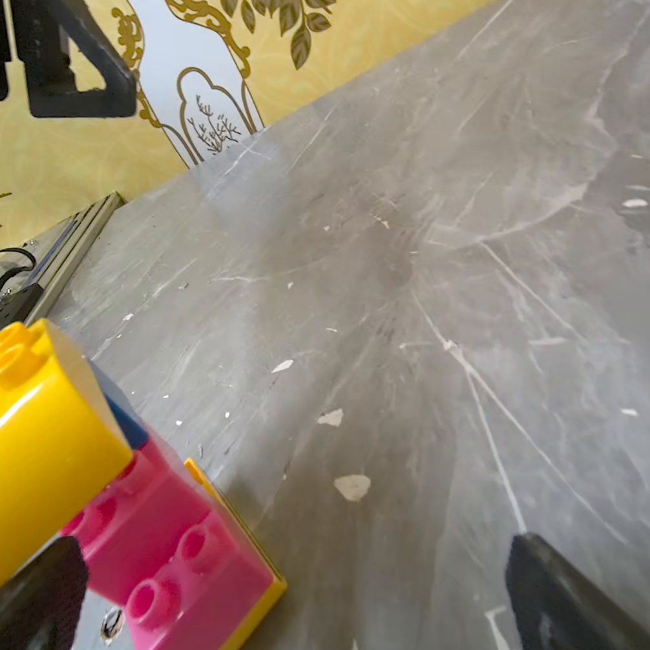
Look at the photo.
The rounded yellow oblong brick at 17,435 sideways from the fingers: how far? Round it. Left by 2 in
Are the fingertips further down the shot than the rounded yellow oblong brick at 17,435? Yes
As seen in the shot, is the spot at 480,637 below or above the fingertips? Below
